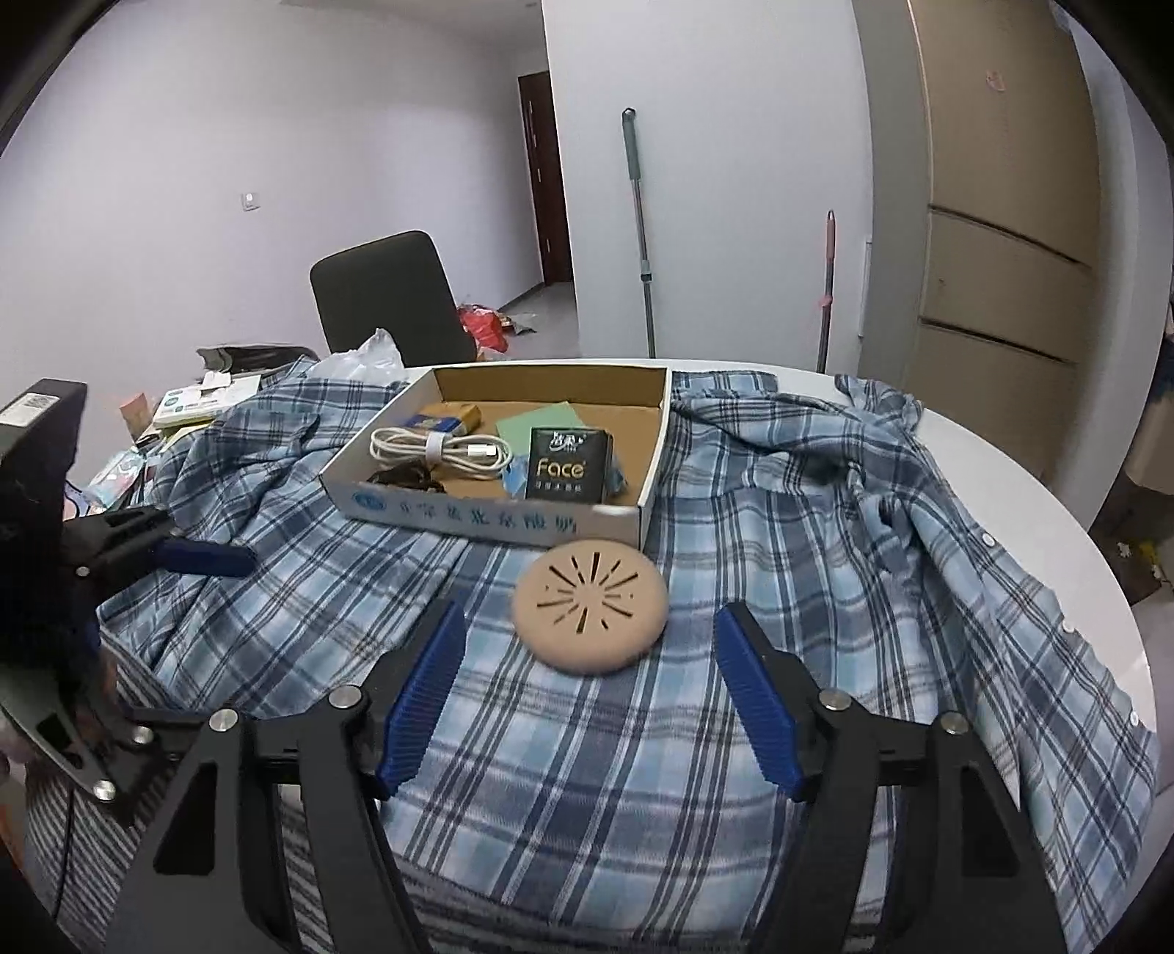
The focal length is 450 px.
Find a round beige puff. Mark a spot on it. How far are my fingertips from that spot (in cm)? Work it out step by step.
Where the fingertips would meet: at (588, 614), depth ≈ 12.9 cm
Round beige puff: at (591, 606), depth ≈ 22.3 cm
Forward = object depth - fingertip depth = 22.3 - 12.9 = 9.4 cm
Right of the fingertips ≈ 0.2 cm
Down from the fingertips ≈ 2.2 cm
Straight-line distance = sqrt(forward^2 + right^2 + down^2) = sqrt(9.4^2 + 0.2^2 + 2.2^2) = 9.7 cm
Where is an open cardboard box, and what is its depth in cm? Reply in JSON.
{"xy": [500, 518], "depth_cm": 26.9}
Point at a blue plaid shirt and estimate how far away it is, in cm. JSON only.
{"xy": [771, 500], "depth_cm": 29.1}
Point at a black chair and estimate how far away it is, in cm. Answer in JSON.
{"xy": [389, 298], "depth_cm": 100.8}
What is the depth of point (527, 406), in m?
0.42
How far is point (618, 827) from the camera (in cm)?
14.4
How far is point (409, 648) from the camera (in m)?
0.09
